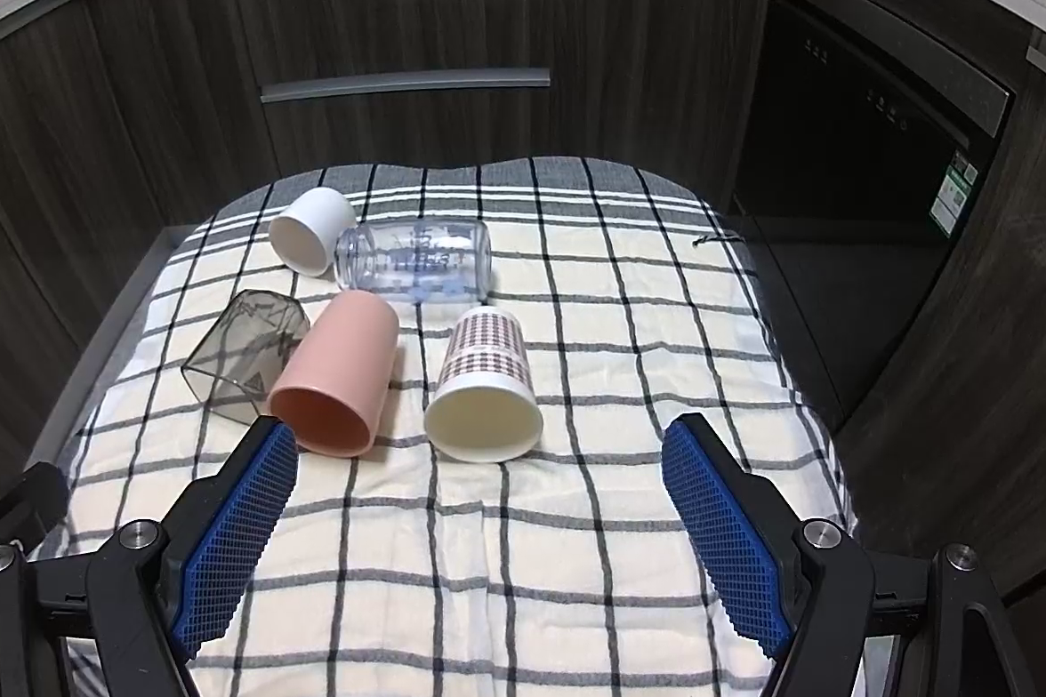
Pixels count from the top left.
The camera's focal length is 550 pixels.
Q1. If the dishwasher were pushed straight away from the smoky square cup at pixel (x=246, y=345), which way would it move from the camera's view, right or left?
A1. Right.

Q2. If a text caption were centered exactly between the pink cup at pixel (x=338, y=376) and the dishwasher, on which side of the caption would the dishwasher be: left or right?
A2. Right.

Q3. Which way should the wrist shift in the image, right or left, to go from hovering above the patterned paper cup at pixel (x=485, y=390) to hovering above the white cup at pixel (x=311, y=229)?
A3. Left.

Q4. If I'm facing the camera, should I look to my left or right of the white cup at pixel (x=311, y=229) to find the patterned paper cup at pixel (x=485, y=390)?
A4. Left.

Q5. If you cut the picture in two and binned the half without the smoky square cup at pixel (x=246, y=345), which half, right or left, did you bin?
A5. Right.

